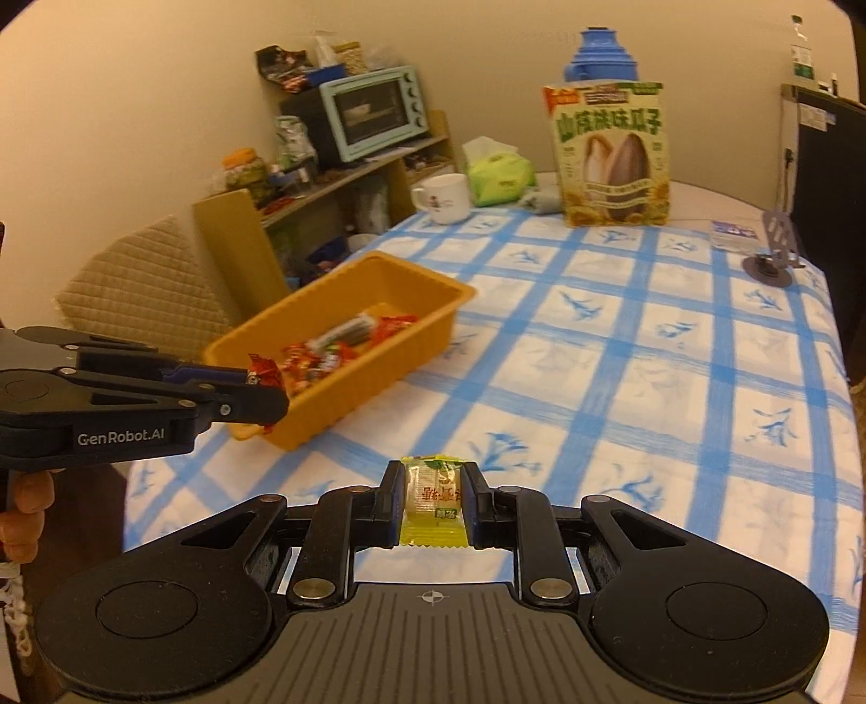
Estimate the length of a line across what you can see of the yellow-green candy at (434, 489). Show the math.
Real size ~ 3.0 cm
Edge pixels: (434, 456), (434, 547)
Apparent size = 547 - 456 = 91 px
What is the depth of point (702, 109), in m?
0.792
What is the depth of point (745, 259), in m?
0.461
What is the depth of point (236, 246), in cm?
105.1
